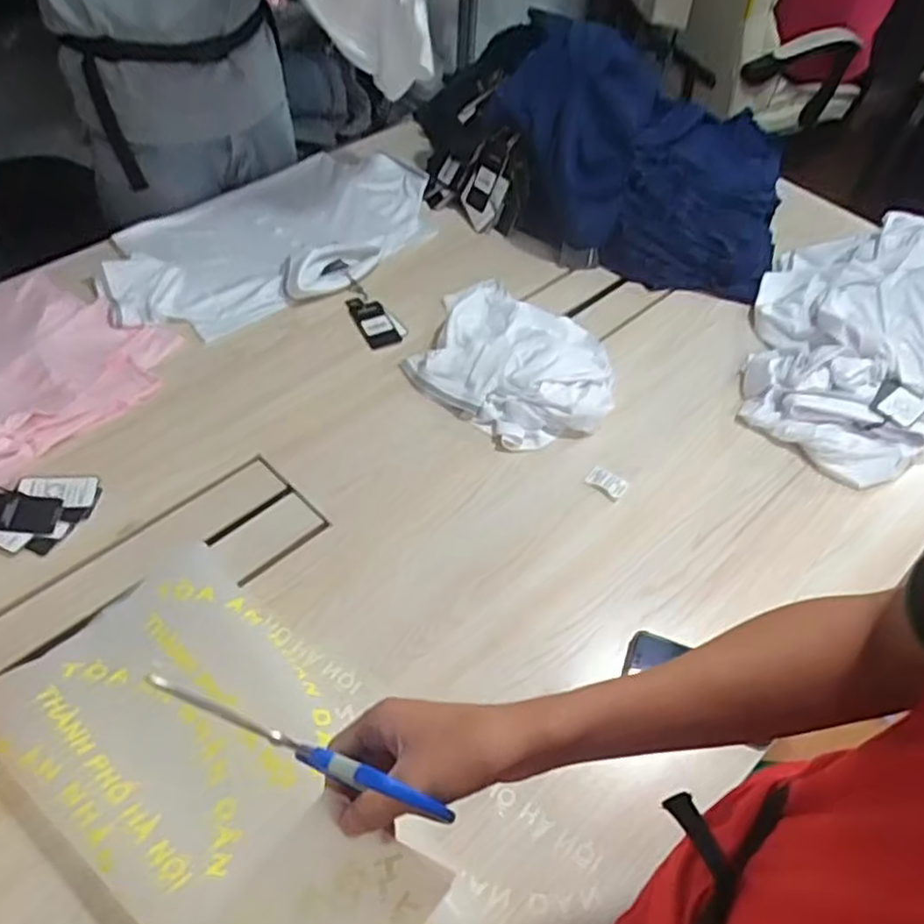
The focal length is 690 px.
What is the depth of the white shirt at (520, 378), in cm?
97.2
